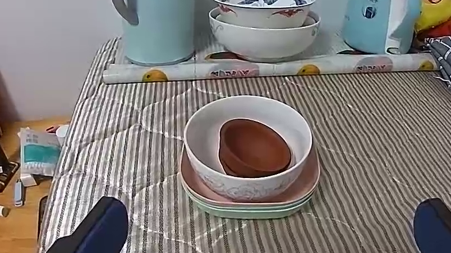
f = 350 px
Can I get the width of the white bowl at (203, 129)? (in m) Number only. 0.119
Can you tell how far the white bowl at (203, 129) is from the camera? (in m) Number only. 0.342
